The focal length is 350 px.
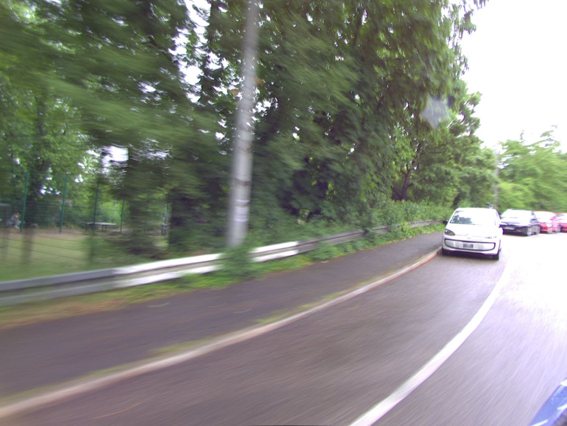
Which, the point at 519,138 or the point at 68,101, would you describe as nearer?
the point at 68,101

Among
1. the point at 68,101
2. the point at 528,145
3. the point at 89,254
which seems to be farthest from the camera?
the point at 528,145

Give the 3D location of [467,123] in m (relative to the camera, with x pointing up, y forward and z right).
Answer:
(5.28, 21.25, 11.28)

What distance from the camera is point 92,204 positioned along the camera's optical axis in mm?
8602

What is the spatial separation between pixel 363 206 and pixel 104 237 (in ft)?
31.9

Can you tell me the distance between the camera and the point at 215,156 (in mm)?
8528

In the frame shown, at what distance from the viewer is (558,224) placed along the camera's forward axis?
80.0 feet

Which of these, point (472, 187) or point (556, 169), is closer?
point (472, 187)

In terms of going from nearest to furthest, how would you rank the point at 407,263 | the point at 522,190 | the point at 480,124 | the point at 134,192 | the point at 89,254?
the point at 89,254
the point at 134,192
the point at 407,263
the point at 480,124
the point at 522,190

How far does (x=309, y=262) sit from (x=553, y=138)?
40891 millimetres

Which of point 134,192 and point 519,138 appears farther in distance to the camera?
point 519,138

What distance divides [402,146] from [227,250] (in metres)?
15.5

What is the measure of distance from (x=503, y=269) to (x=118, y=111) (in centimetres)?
901

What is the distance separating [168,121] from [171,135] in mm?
875

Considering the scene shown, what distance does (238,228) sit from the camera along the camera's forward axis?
8634 mm

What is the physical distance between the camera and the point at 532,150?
37127mm

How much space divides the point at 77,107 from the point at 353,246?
7499 millimetres

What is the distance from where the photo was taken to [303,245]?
8.67 meters

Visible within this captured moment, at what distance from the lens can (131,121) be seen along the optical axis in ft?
17.6

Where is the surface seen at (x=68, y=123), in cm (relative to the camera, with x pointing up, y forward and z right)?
(133, 548, -332)

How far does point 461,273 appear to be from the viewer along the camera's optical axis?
8197mm

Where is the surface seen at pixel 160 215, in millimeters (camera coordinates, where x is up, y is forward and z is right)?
(-50, 7538, -2625)

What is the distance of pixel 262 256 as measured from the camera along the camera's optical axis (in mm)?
7331
